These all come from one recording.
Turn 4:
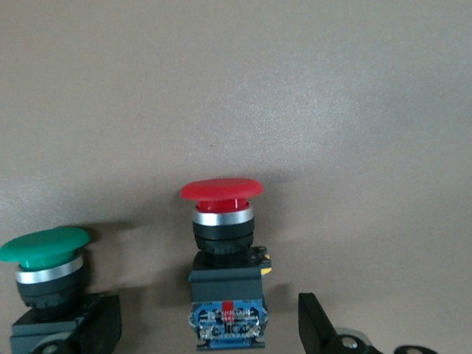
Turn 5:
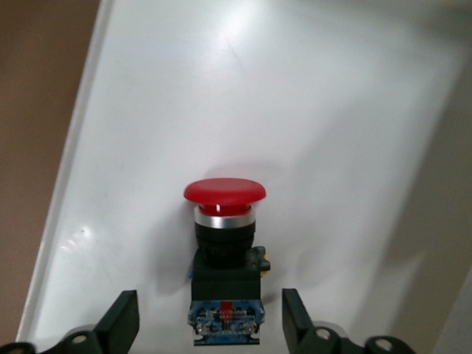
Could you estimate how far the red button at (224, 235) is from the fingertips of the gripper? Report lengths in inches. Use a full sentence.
From the end effector fingertips to the red button at (224, 235) it is 1.8 in.

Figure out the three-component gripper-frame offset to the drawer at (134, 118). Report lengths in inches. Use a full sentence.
The end effector reaches the drawer at (134, 118) with its fingertips after moving 1.6 in left, 3.8 in up and 0.3 in forward.

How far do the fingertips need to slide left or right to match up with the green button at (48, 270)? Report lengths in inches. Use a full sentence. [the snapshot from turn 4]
Laterally, the green button at (48, 270) lies away from the gripper tips by 2.9 in left.

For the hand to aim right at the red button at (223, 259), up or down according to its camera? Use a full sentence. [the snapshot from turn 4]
As shown by the wrist cam, the gripper reaches the red button at (223, 259) in aim by moving up.

